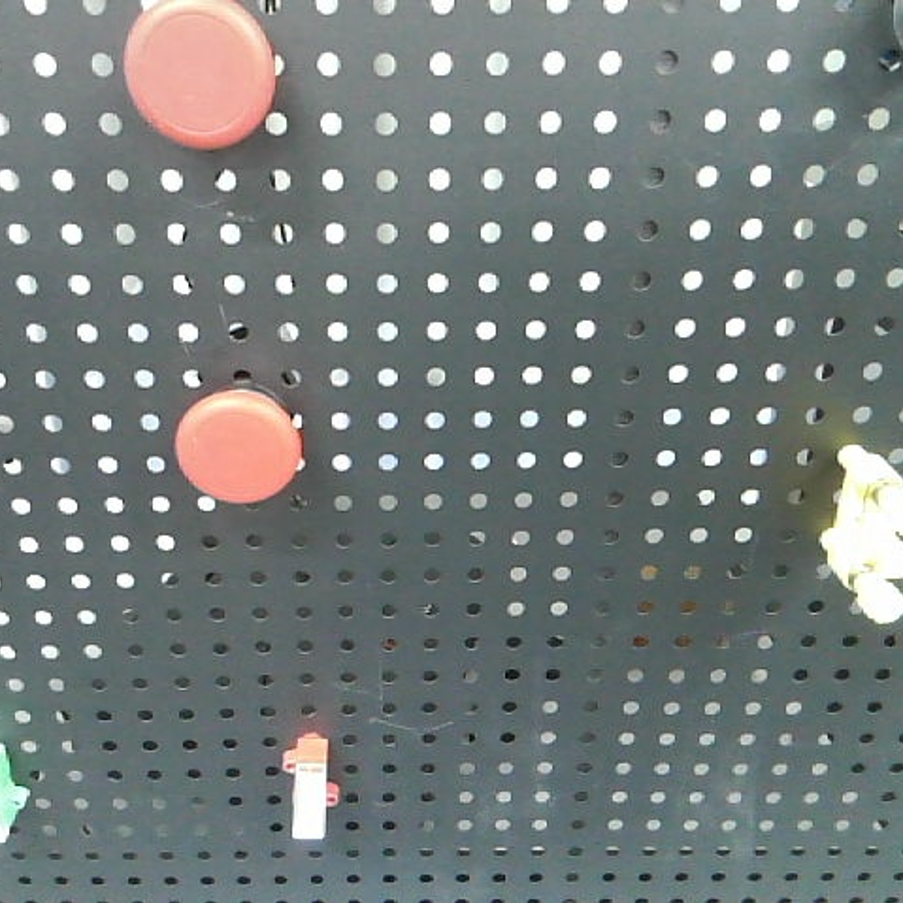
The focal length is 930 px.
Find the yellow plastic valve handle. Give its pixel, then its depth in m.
(868, 549), 0.300 m
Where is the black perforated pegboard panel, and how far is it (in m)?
(575, 321), 0.294 m
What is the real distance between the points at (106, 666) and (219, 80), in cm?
22.0
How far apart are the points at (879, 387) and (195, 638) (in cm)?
25.5
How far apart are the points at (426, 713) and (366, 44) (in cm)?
24.4
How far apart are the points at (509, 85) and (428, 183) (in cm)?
3.5
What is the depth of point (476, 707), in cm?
36.5
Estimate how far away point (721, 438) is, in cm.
31.6
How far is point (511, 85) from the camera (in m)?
0.265
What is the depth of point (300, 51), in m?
0.260
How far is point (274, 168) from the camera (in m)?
0.273
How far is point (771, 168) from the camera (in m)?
0.276
